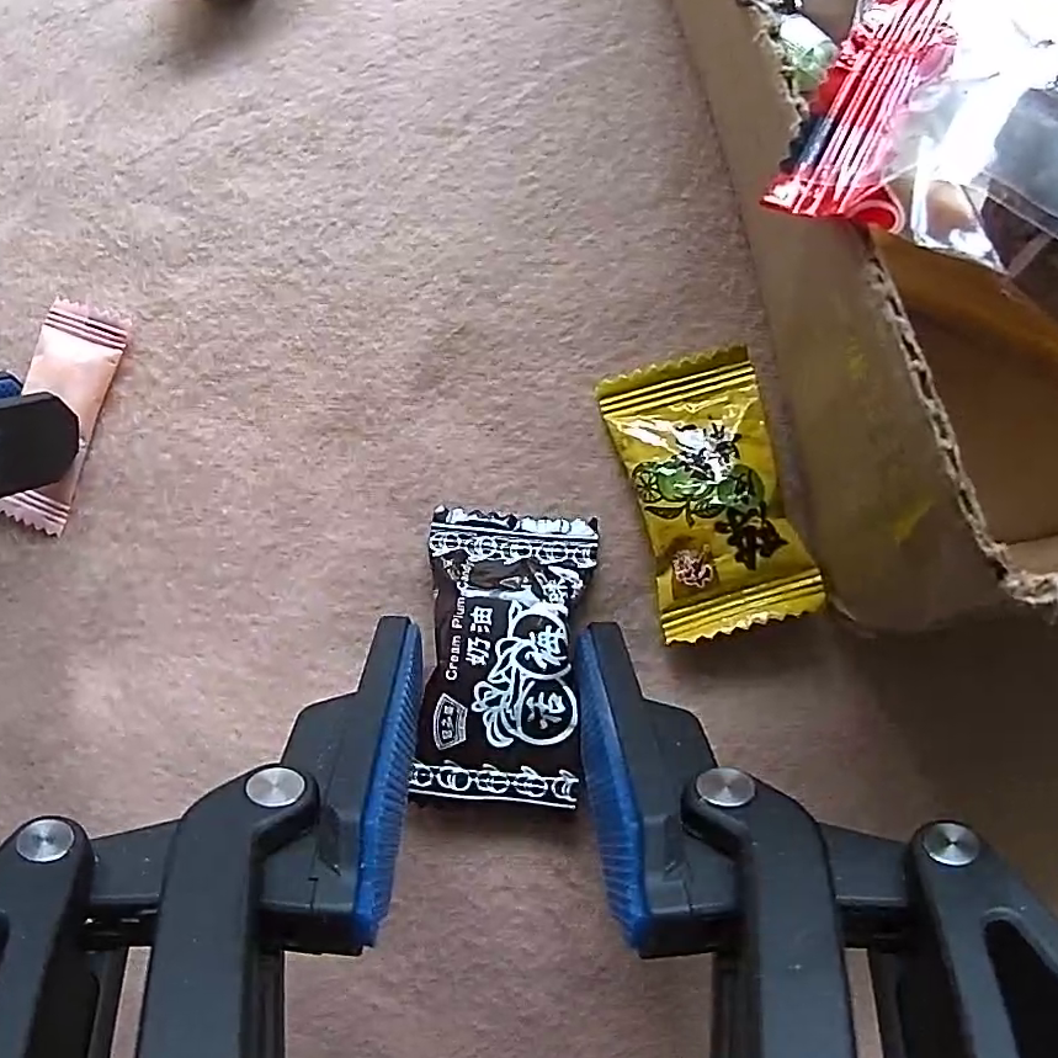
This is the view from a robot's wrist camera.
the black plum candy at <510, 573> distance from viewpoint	12.3 centimeters
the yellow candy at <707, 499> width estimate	2.4 centimeters
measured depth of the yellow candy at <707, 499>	12.0 centimeters
